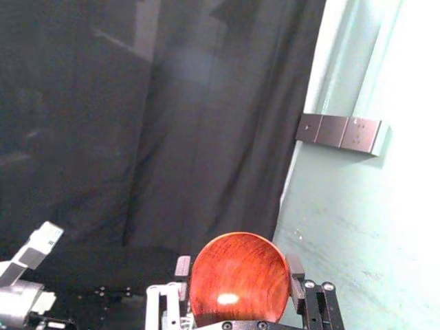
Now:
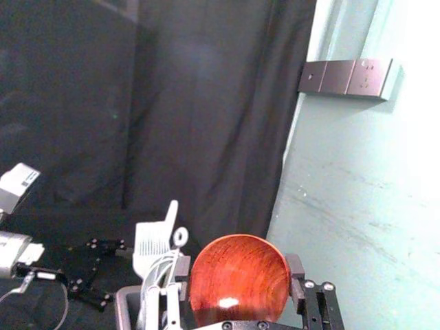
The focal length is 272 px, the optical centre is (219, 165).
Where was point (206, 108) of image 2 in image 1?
[209, 151]
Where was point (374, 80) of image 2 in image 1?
[365, 138]
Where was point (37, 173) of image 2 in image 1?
[61, 231]
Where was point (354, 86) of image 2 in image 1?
[347, 141]
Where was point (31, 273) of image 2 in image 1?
[43, 323]
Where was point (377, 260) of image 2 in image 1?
[370, 309]
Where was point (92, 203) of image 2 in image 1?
[93, 239]
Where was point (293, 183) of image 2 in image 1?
[289, 226]
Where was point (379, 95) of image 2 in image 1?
[369, 151]
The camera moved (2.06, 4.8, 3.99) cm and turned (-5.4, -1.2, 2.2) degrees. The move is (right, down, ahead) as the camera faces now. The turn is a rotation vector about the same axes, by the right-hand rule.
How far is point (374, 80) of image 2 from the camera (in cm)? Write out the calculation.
In image 1: (365, 138)
Lens distortion: small
Corrected for the turn = (365, 138) rotated by (5.4, 1.2, -2.2) degrees = (373, 105)
Disparity in y = 105 − 80 = 25 px
Pixels from centre = 105 − 165 = -60 px
Depth = (focal length × move down − pixels from centre × move ahead) ÷ disparity = (272 × 4.8 − (-60) × 3.99) ÷ 25 = (1305.6 − (-239.4)) ÷ 25 = 1545 ÷ 25 = 61.8 cm
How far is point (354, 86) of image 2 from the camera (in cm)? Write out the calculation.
In image 1: (347, 141)
Lens distortion: small
Corrected for the turn = (347, 141) rotated by (5.4, 1.2, -2.2) degrees = (354, 109)
Disparity in y = 109 − 86 = 23 px
Pixels from centre = 109 − 165 = -56 px
Depth = (focal length × move down − pixels from centre × move ahead) ÷ disparity = (272 × 4.8 − (-56) × 3.99) ÷ 23 = (1305.6 − (-223.44)) ÷ 23 = 1529.04 ÷ 23 = 66.5 cm
